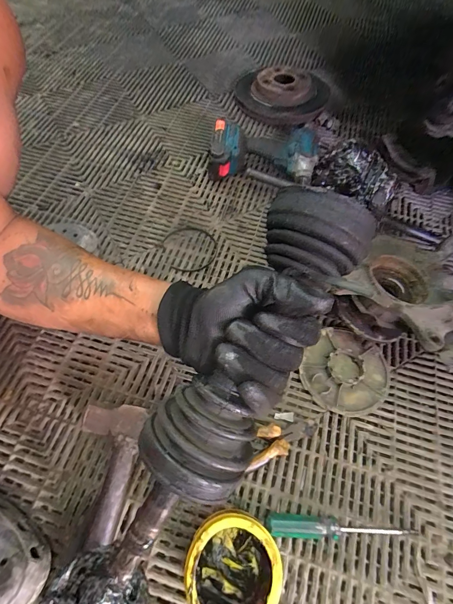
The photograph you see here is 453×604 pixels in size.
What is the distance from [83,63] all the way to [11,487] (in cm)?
97.7

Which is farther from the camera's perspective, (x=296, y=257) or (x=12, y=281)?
(x=12, y=281)

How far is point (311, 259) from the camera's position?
0.227m

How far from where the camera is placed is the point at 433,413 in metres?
0.488

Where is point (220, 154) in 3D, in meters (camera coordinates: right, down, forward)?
(-0.012, -0.280, 0.621)

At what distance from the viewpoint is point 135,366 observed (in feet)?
1.682

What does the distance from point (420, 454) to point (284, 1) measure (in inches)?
49.67

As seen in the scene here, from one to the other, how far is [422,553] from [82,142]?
933mm

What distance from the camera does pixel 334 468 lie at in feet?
1.479

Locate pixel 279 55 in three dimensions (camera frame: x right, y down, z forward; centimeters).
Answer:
(15.3, -70.9, 94.1)

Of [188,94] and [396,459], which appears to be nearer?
[396,459]

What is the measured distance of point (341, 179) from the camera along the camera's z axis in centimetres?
22.3

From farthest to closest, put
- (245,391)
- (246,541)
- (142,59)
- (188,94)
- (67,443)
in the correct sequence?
(142,59) > (188,94) > (67,443) > (246,541) > (245,391)

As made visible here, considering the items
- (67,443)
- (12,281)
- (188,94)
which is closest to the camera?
(12,281)

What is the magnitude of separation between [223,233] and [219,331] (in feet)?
1.395

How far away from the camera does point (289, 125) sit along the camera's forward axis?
78.8cm

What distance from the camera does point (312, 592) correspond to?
1.264 feet

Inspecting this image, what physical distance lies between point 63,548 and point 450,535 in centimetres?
48.1

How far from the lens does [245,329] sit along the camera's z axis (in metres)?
0.236

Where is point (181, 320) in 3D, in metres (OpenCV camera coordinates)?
(-0.037, 0.016, 0.270)

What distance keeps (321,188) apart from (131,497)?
1.426 feet

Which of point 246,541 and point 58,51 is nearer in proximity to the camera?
point 246,541

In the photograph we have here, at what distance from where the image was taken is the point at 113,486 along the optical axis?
0.401 meters
